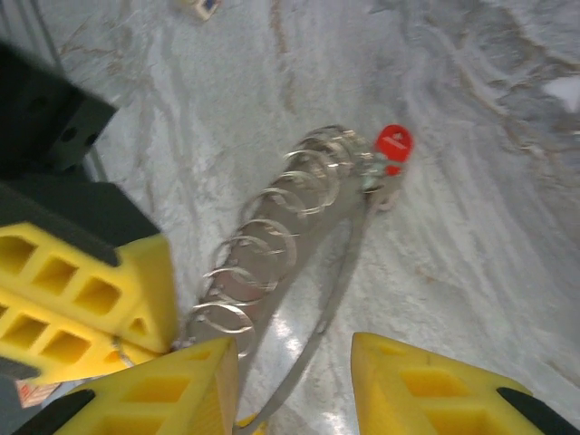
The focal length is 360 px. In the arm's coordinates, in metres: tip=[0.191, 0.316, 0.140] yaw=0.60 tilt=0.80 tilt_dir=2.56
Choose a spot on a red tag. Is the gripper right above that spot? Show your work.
Red tag: pixel (393, 142)
Where the gripper would land: (374, 334)
Error right in the image: about 0.023 m
Error up in the image: about 0.112 m
Image right, in the arm's axes = (cos(yaw), sin(yaw)) = (cos(0.60), sin(0.60)) = (0.825, 0.565)
Image up, in the arm's axes = (-sin(yaw), cos(yaw)) = (-0.565, 0.825)
Move = error right * image right + error up * image up = 0.023 * (0.825, 0.565) + 0.112 * (-0.565, 0.825) = (-0.044, 0.105) m
Target = tip + move = (0.191, 0.316) + (-0.044, 0.105) = (0.147, 0.421) m
Distance to move = sqrt((-0.044)^2 + 0.105^2) = 0.114 m
Lined up (within 0.02 m)? 0.114 >= 0.02, so no
